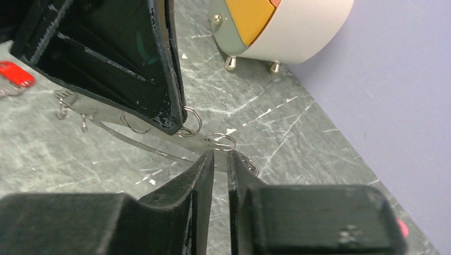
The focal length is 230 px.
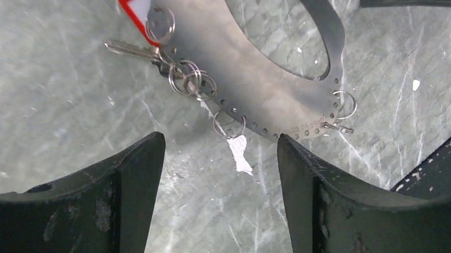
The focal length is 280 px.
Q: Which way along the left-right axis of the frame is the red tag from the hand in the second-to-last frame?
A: left
